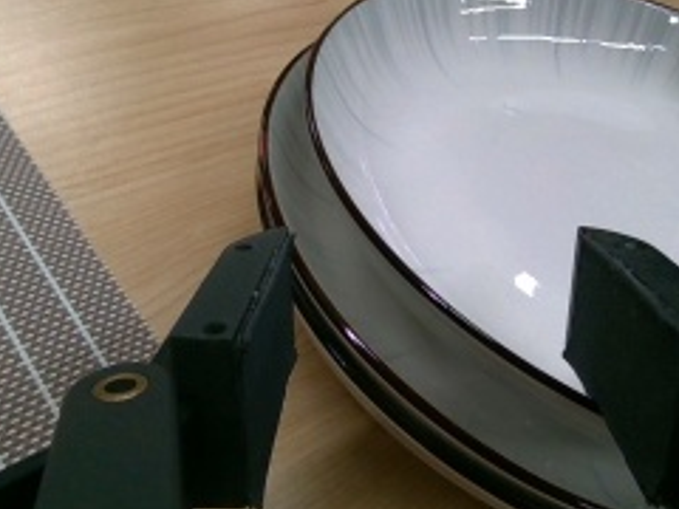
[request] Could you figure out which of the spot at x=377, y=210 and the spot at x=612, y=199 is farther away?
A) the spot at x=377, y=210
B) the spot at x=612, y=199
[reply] B
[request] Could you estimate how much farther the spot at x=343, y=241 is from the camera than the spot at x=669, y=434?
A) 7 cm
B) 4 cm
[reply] B
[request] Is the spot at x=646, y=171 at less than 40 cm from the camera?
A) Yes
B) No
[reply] A
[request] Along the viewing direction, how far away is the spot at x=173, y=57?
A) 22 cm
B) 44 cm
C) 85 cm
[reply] A
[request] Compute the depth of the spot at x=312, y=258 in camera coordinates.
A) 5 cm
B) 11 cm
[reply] B
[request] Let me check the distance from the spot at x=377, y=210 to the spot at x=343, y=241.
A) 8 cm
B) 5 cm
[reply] B
